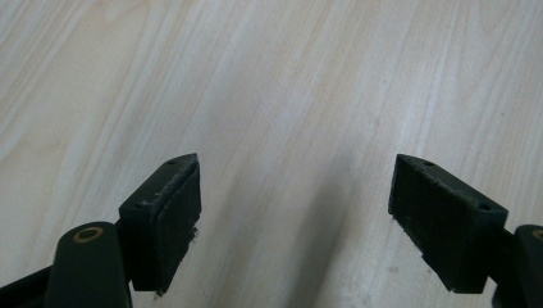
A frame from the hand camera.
How far from the camera would you say the surface at (318, 67) is in millimetres? No need to be exact. 138
Any idea how far the surface at (270, 189) is from the surface at (242, 87) in millimetres? No need to be exact. 51
Estimate the real-world distance between the surface at (179, 150) and the surface at (318, 67). In millimetres, please. No need to be exact. 79
Give the 3D distance separating the surface at (286, 99) and the surface at (213, 164). In millimetres, please. No need to be exact. 47
how far away is the surface at (242, 87) from the camera in this shot
In millimetres, please. No need to be exact. 136
If I'm looking through this camera, how far away is the surface at (213, 164) in millimetres? No need to be exact. 130
